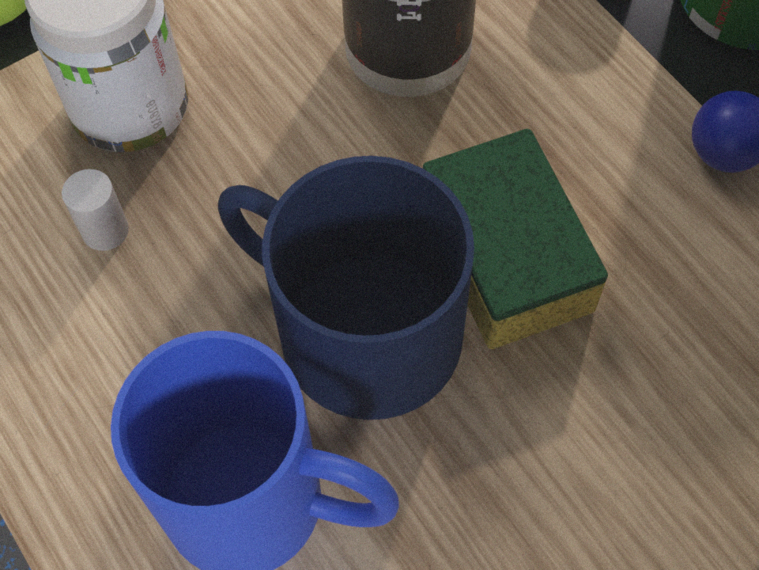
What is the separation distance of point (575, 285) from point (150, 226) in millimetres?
211

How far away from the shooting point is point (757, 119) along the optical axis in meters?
0.546

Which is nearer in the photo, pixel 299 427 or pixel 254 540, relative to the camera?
pixel 299 427

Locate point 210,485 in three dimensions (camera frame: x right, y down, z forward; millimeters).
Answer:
(-74, 88, 504)

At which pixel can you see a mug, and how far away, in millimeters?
[363, 280], 548 millimeters

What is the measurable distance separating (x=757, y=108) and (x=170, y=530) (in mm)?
334

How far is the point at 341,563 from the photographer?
0.492m

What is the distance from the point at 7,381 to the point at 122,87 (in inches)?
5.77

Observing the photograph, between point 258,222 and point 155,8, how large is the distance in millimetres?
113

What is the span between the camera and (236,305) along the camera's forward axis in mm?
548

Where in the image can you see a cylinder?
(95,209)

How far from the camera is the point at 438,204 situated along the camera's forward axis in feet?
1.594

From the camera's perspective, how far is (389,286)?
547mm

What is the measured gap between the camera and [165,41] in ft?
1.773

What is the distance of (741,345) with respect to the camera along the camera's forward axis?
1.756 feet

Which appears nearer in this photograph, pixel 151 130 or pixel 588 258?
pixel 588 258

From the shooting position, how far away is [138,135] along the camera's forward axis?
0.571 meters

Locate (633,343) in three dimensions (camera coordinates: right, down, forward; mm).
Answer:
(119, 28, 536)

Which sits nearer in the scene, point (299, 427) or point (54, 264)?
point (299, 427)
